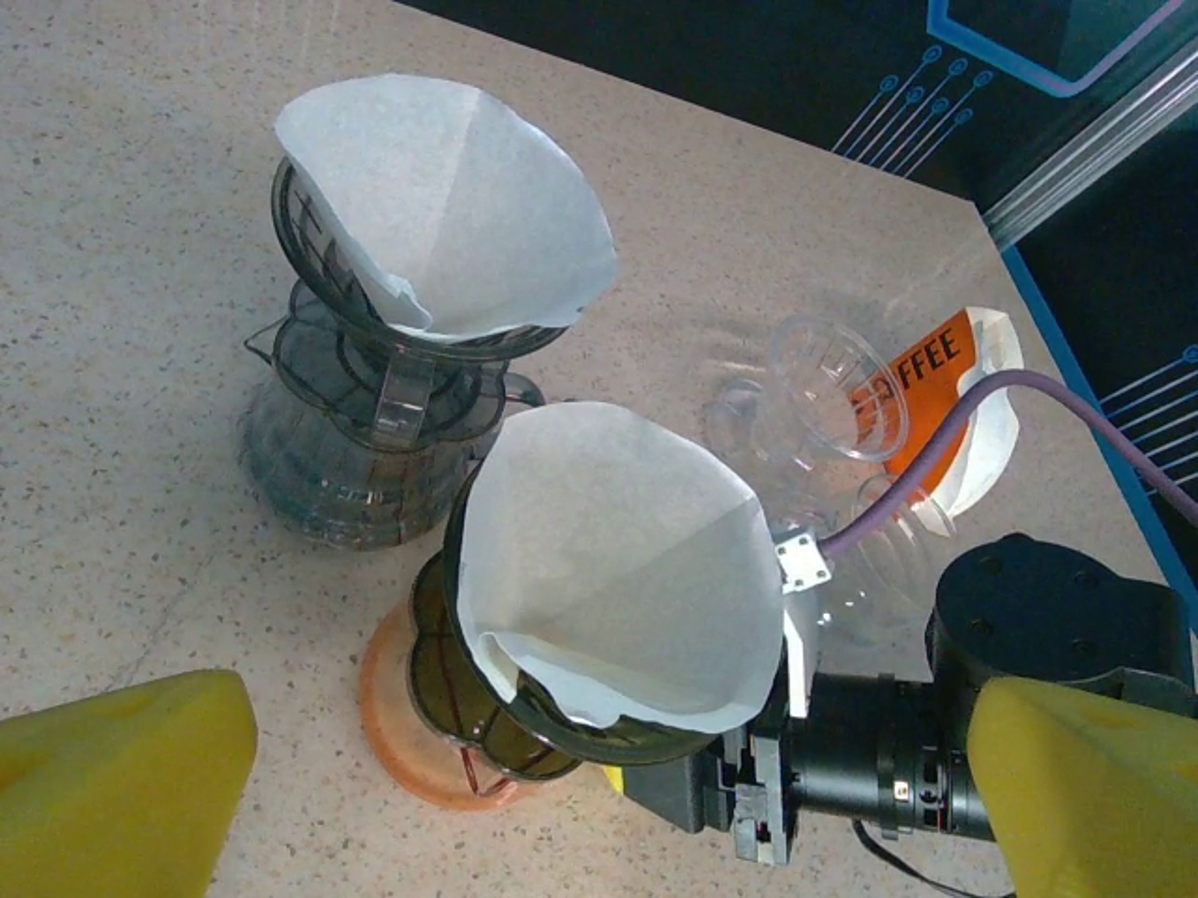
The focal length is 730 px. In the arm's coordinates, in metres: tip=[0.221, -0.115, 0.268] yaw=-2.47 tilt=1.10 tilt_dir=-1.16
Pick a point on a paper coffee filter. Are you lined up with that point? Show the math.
Paper coffee filter: pixel (622, 580)
Going straight down, the gripper lands at: (313, 840)
Offset right in the picture ≈ 0.068 m
Offset up in the picture ≈ 0.075 m
Picture right, in the arm's axes = (cos(yaw), sin(yaw)) = (cos(-2.47), sin(-2.47)) = (-0.783, -0.622)
Picture up, in the arm's axes = (-sin(yaw), cos(yaw)) = (0.622, -0.783)
Move = offset right × picture right + offset up × picture up = 0.068 × (-0.783, -0.622) + 0.075 × (0.622, -0.783) = (-0.007, -0.101) m
Goal = tip + move = (0.221, -0.115) + (-0.007, -0.101) = (0.214, -0.216) m
Length of the move = √((-0.007)² + (-0.101)²) = 0.101 m
Lined up (within 0.02 m)? 0.101 ≥ 0.02, so no
